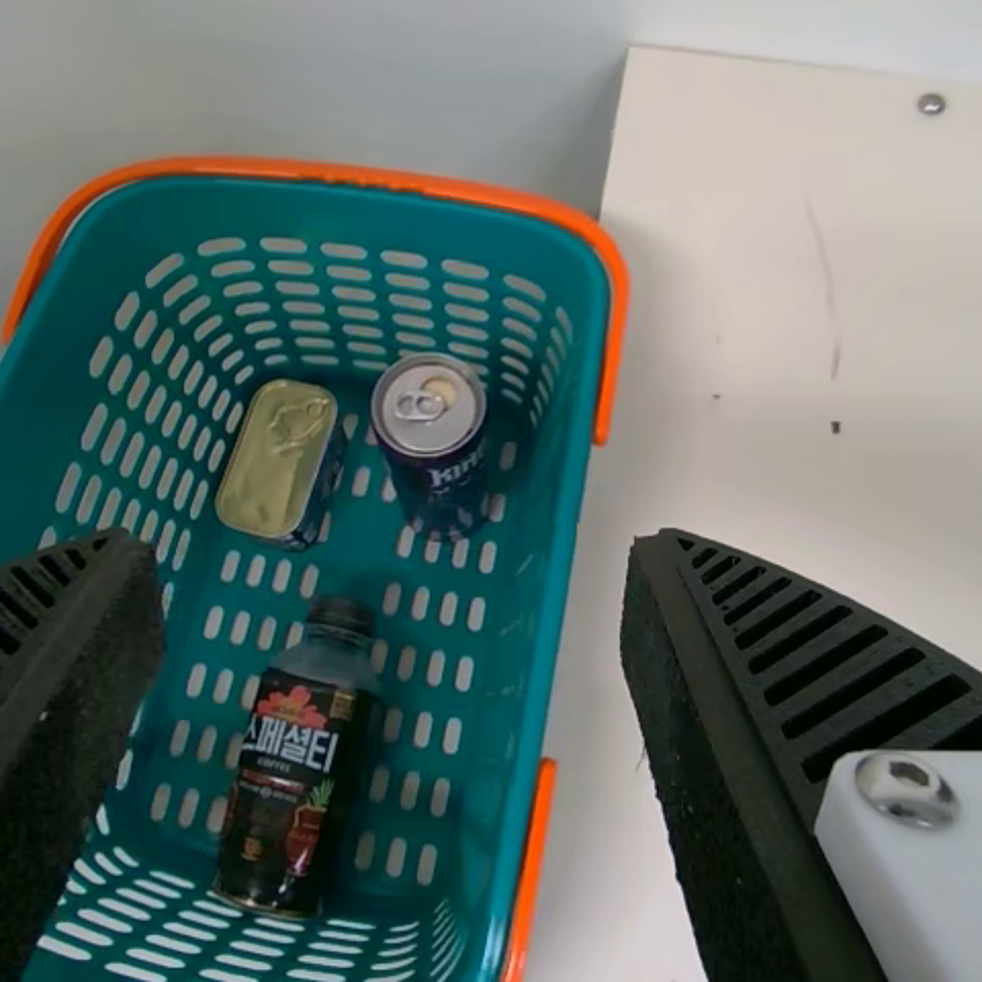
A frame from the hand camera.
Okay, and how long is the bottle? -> 0.162 m
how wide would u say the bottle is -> 0.063 m
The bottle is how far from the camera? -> 0.411 m
